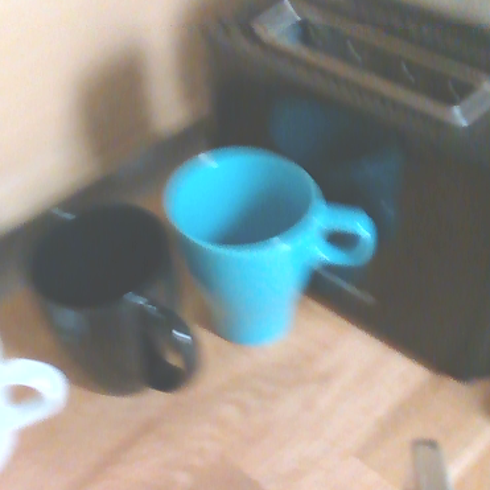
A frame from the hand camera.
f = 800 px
1. left or right: which way does the black toaster go to reach the handle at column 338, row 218?
left
2. Taking the handle as the fixed target, in which direction, right or left, must the turquoise mug at column 250, row 214 travel within the frame?
right
3. Using the black toaster as the origin, is the black mug at column 103, row 271 up or down along the image's vertical axis?
down
4. From what you can see, is the black mug at column 103, row 271 narrow enough to fit between fingers opened to 4 centimetres? True or false?
false
5. Keeping the black mug at column 103, row 271 where it is, which way must the handle be moved to reach it, right or left?
left
6. If someone slid the black toaster over to the turquoise mug at column 250, row 214, would it travel up or down in the frame?
down
7. On screen, is the handle positioned down or up compared with the black toaster?
down
